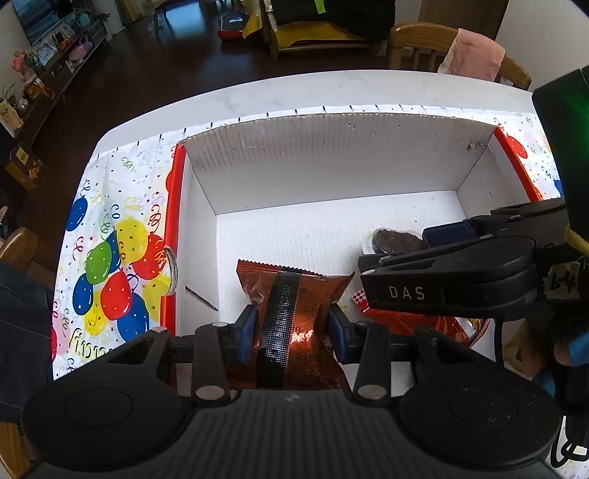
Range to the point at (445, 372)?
Approx. 6.1 cm

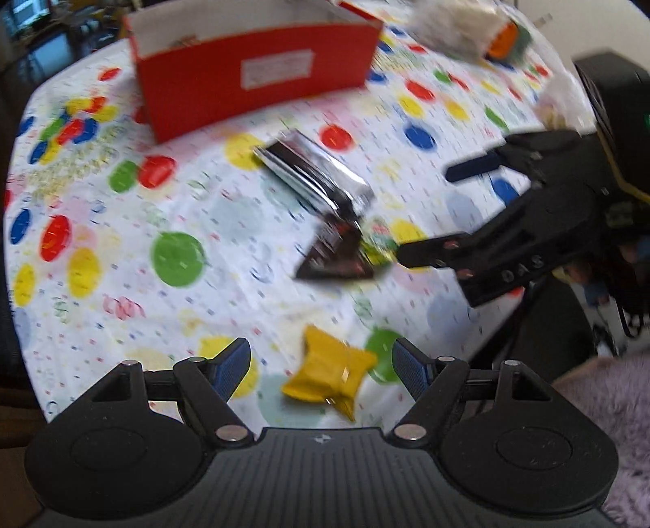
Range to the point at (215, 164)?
Approx. 26.9 cm

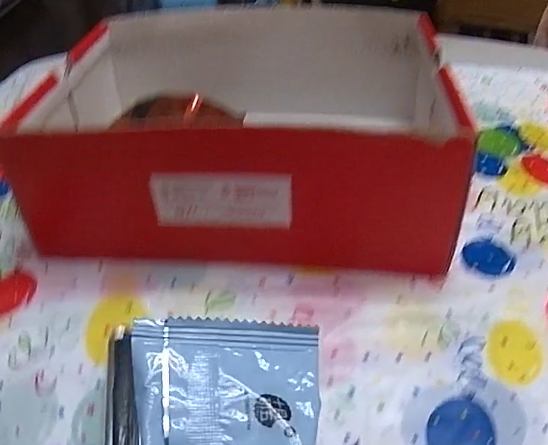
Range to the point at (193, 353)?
Approx. 15.0 cm

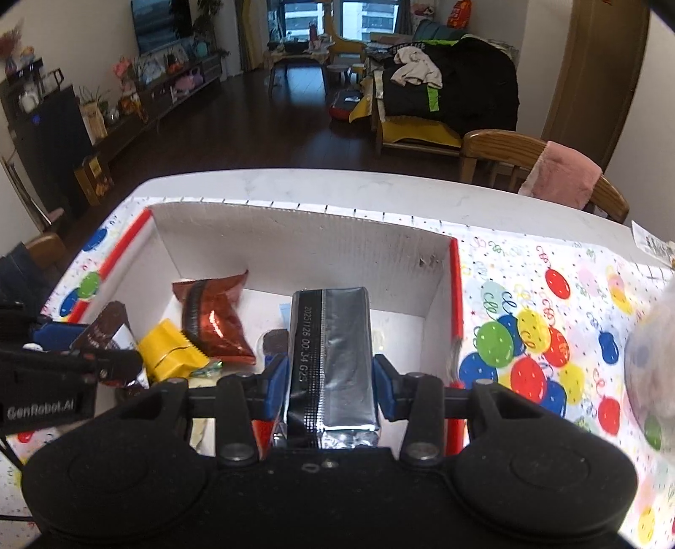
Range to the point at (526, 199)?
Approx. 43.5 cm

